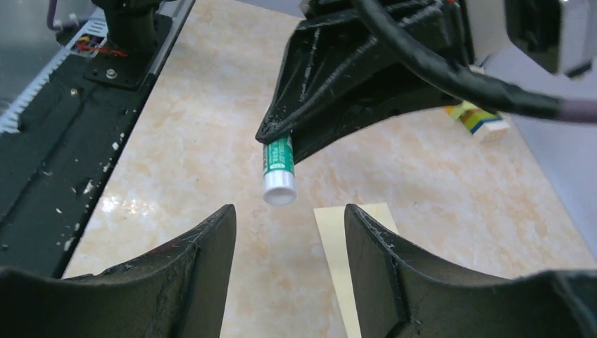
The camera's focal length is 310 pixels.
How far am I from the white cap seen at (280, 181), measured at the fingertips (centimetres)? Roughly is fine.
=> ~3 cm
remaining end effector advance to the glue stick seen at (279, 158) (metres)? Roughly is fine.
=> ~0.04 m
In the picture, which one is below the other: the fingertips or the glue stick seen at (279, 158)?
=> the fingertips
